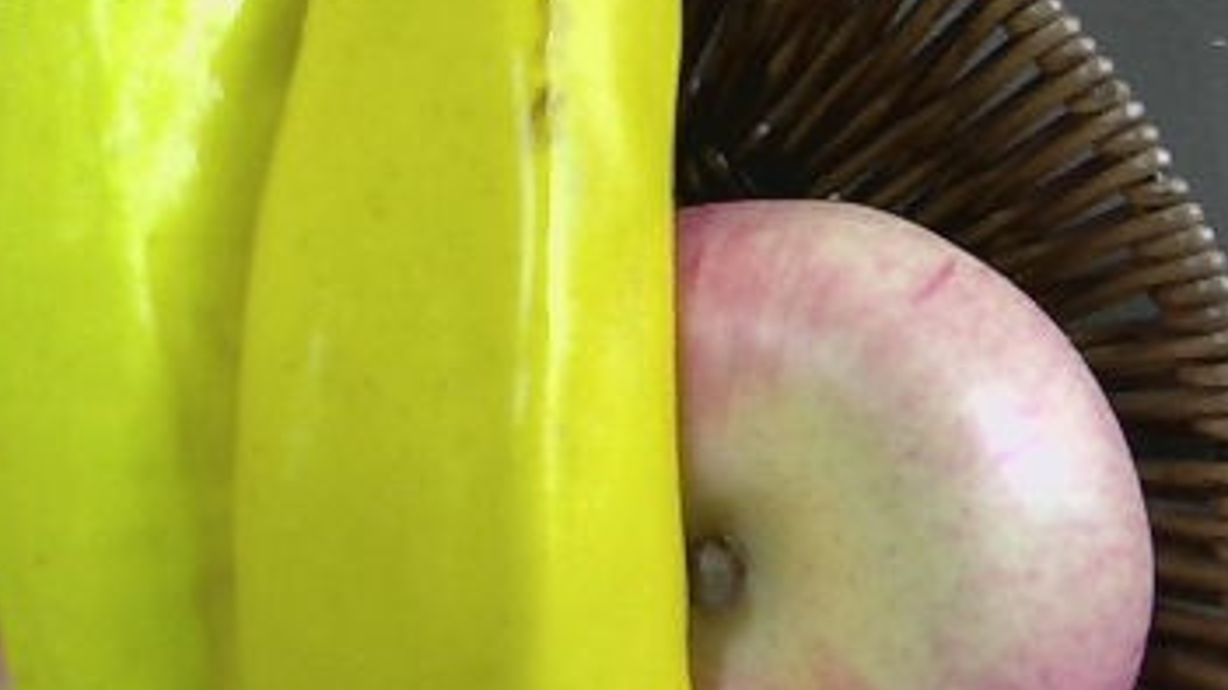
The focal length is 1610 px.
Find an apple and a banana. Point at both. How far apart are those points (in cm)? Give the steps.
Apple: pixel (914, 502), depth: about 16.5 cm
Banana: pixel (456, 425), depth: about 14.5 cm
Gap in the image plane: about 4.8 cm
Depth gap = 16.5 - 14.5 = 2.0 cm
Total distance = sqrt(gap in the image plane^2 + depth gap^2) = sqrt(4.8^2 + 2.0^2) = 5.2 cm
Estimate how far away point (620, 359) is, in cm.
15.2
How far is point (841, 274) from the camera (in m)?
0.176
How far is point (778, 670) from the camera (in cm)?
16.7
